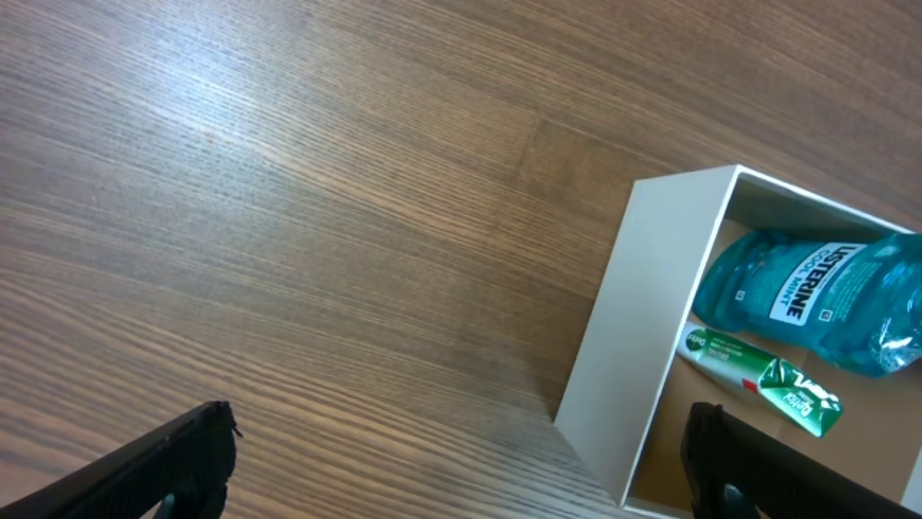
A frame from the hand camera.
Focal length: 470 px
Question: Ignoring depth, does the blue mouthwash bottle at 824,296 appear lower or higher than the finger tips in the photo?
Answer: In the photo, the blue mouthwash bottle at 824,296 appears higher than the finger tips.

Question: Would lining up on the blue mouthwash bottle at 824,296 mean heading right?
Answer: yes

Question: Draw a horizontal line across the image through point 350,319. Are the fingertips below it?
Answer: Yes.

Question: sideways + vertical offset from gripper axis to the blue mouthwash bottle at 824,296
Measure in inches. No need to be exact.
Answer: The gripper should go 7 inches to the right and 2 inches down.

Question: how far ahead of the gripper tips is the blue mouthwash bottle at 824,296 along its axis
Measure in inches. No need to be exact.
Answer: It's 5 inches.

